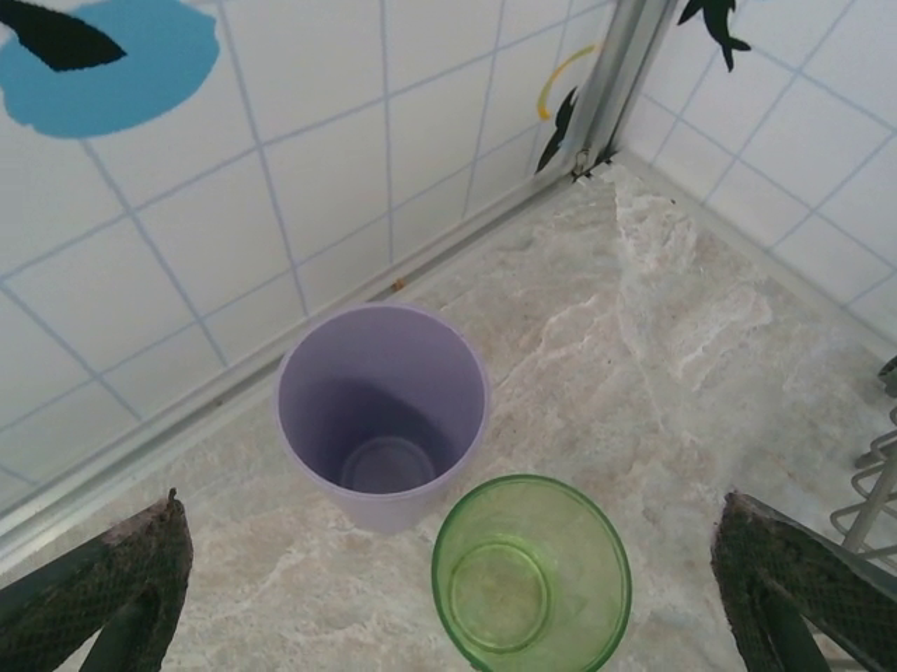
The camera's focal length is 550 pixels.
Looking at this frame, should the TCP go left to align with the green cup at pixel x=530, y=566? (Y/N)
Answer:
N
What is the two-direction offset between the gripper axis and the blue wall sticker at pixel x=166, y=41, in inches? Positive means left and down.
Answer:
[4.5, -3.1]
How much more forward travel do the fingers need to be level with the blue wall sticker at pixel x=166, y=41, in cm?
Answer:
17.9
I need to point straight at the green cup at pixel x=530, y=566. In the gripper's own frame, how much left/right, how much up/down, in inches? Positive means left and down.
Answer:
[-1.8, 7.3]
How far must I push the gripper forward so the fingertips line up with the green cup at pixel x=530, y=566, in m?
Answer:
0.148
